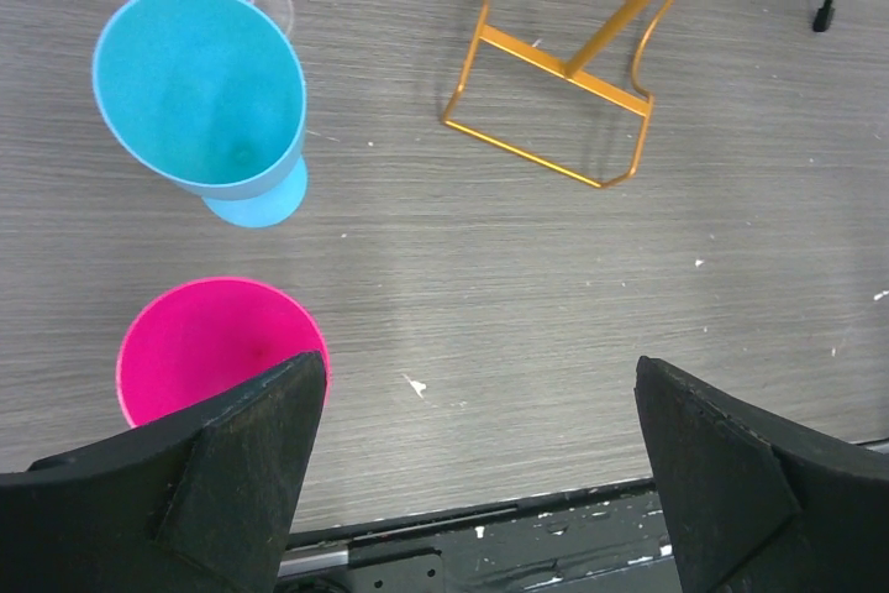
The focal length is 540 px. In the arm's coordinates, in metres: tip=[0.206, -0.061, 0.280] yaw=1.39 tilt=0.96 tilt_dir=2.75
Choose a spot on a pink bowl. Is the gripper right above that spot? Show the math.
Pink bowl: pixel (169, 370)
Going straight down, the gripper lands at: (381, 340)
Offset right in the image ≈ -0.114 m
Offset up in the image ≈ -0.012 m
Image right, in the arm's axes = (cos(yaw), sin(yaw)) = (cos(1.39), sin(1.39)) = (0.180, 0.984)
Image up, in the arm's axes = (-sin(yaw), cos(yaw)) = (-0.984, 0.180)
Move = offset right × image right + offset up × image up = -0.114 × (0.180, 0.984) + (-0.012) × (-0.984, 0.180) = (-0.009, -0.114) m
New position = tip + move = (0.206, -0.061) + (-0.009, -0.114) = (0.197, -0.175) m
Length of the move = √((-0.009)² + (-0.114)²) = 0.114 m
Lined up (within 0.02 m)? 0.114 ≥ 0.02, so no
